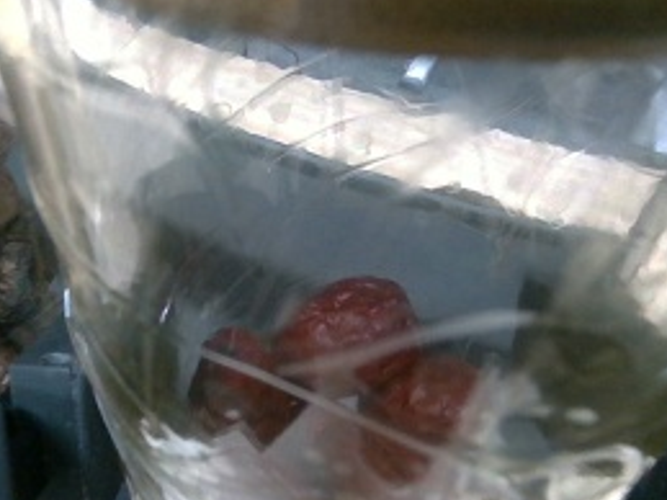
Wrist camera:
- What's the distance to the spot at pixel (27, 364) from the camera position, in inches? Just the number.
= 2.6
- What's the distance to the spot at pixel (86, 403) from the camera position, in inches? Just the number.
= 2.6
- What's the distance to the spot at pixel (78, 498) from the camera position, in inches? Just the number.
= 2.7
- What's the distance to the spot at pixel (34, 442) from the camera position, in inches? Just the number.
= 2.6
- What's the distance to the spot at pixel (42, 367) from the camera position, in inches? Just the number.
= 2.6
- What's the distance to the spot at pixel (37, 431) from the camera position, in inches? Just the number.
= 2.6
